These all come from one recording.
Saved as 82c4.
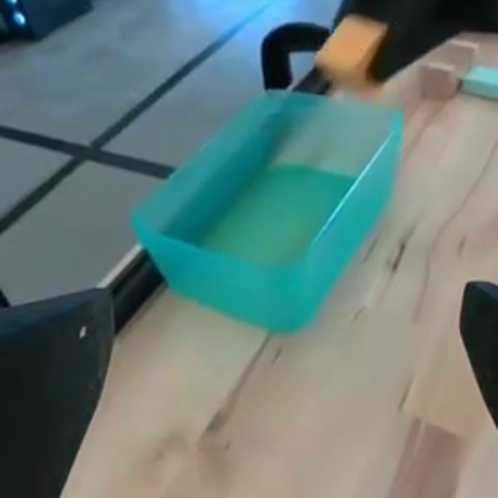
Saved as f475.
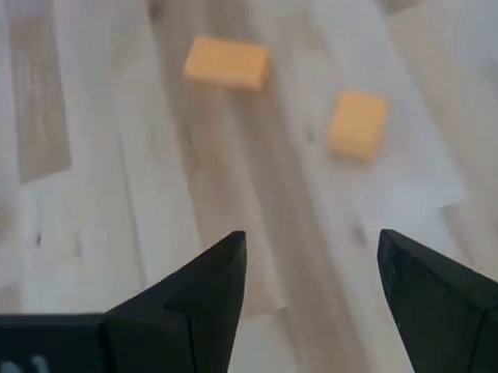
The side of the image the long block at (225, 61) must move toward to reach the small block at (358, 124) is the right.
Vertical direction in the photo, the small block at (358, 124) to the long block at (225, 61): up.
